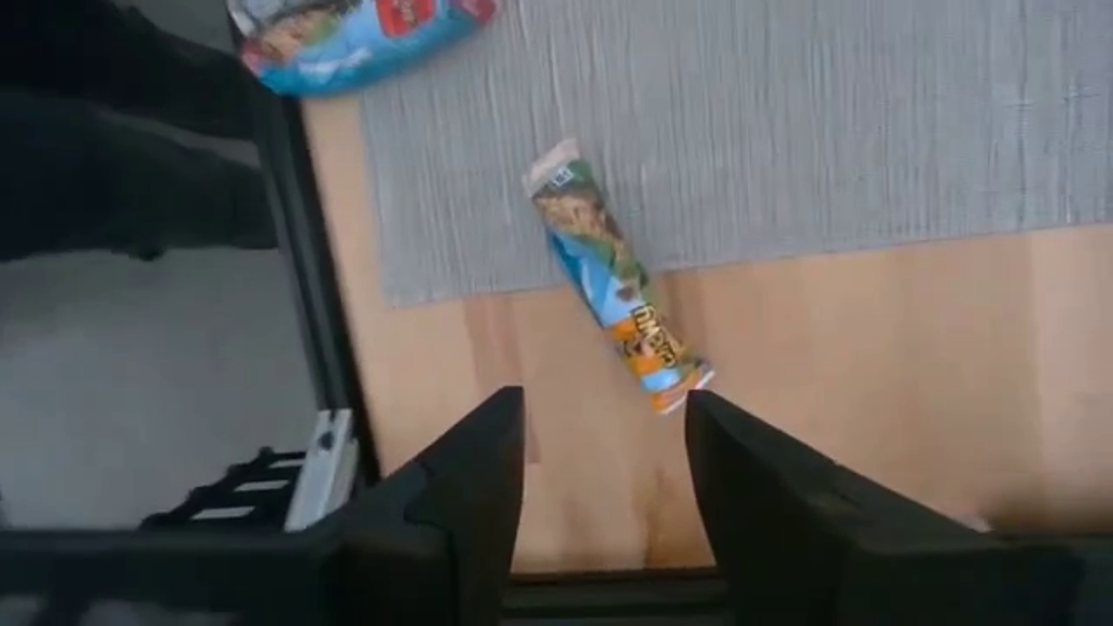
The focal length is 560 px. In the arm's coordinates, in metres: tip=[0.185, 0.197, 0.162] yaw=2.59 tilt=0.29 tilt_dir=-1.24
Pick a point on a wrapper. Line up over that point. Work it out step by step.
Wrapper: pixel (604, 270)
Spot straight below the gripper: (653, 295)
Error right in the picture ≈ -0.021 m
Error up in the picture ≈ 0.012 m
Picture right, in the arm's axes = (cos(yaw), sin(yaw)) = (cos(2.59), sin(2.59)) = (-0.852, 0.524)
Picture up, in the arm's axes = (-sin(yaw), cos(yaw)) = (-0.524, -0.852)
Move = error right * picture right + error up * picture up = -0.021 * (-0.852, 0.524) + 0.012 * (-0.524, -0.852) = (0.012, -0.021) m
Goal = tip + move = (0.185, 0.197) + (0.012, -0.021) = (0.197, 0.176) m
Distance to move = sqrt(0.012^2 + (-0.021)^2) = 0.024 m
Already lined up (within 0.02 m)? 0.024 >= 0.02, so no
